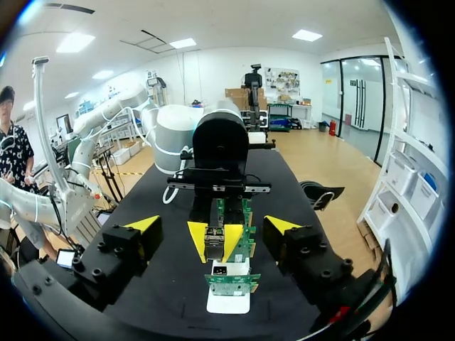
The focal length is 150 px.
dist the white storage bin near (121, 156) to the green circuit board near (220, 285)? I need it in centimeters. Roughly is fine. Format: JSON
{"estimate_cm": 334}
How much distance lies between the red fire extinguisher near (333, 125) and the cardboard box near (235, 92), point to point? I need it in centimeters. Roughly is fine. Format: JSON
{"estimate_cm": 294}
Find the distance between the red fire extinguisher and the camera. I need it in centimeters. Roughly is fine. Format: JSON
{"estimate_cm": 325}
